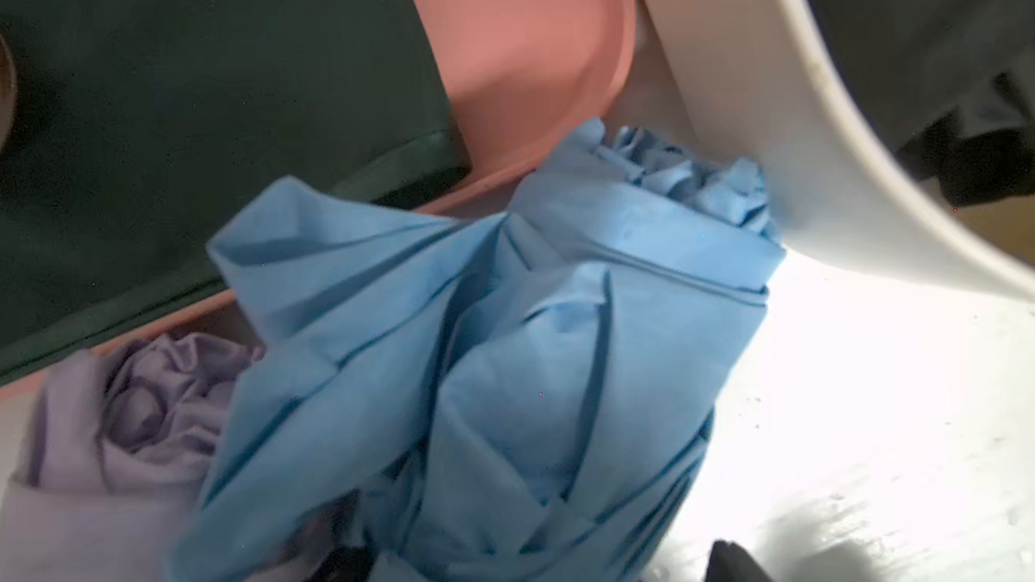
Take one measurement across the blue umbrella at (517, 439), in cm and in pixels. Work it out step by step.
Real size ≈ 7.2 cm
Edges: (233, 402), (698, 463)
Size in the image = √((698 − 233)² + (463 − 402)²) = 469 px
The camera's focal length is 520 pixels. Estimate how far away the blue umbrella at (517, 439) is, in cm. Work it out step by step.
Depth = focal length × real size ÷ size in the image = 520 × 7.2 ÷ 469 = 8.0 cm
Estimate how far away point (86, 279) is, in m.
0.137
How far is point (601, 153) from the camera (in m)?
0.096
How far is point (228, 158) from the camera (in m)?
0.132
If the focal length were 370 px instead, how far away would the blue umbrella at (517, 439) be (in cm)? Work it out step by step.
Depth = focal length × real size ÷ size in the image = 370 × 7.2 ÷ 469 = 5.7 cm
